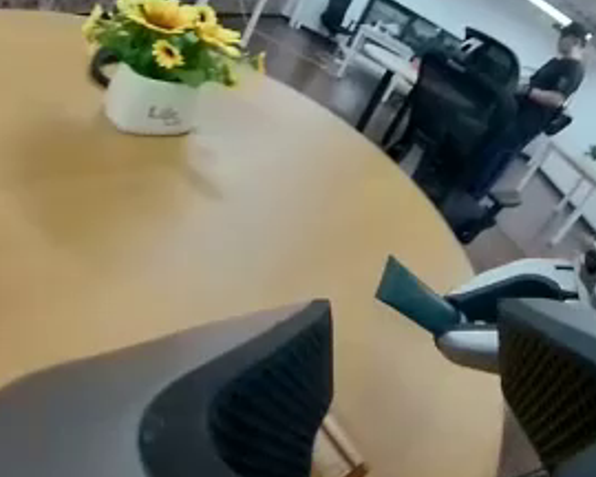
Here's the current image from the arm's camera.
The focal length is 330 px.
point 477,363 vs point 473,294 closest:
Point 477,363
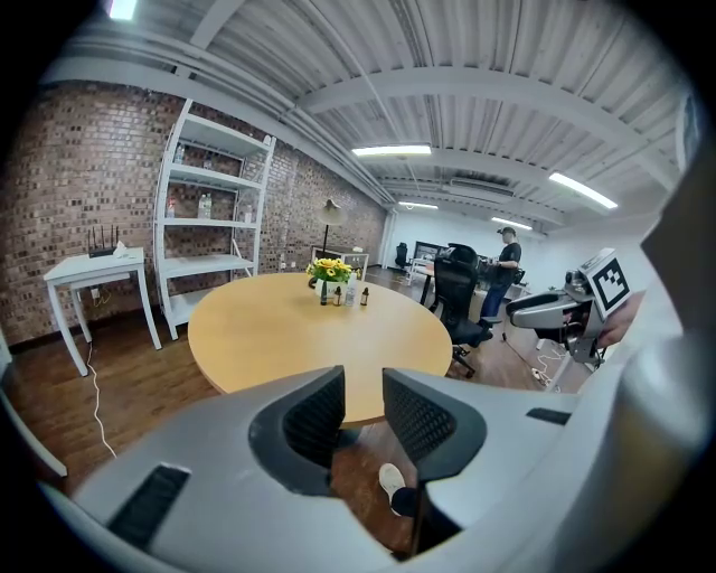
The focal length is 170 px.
point 314,203 vs point 250,256 closest:
Point 250,256
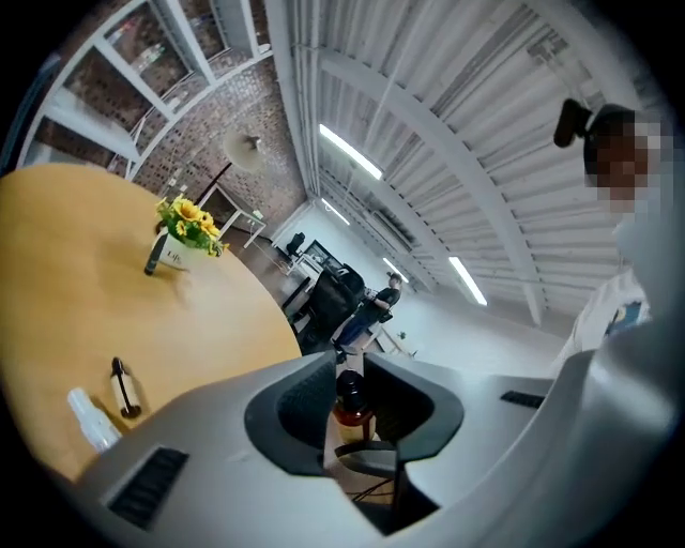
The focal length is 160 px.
point 278,135 vs point 289,353 closest:
Point 289,353
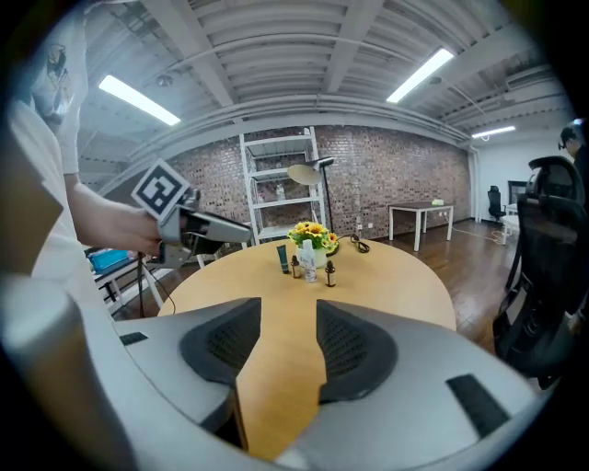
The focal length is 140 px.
point 303,355 vs point 417,202 closest:
Point 303,355
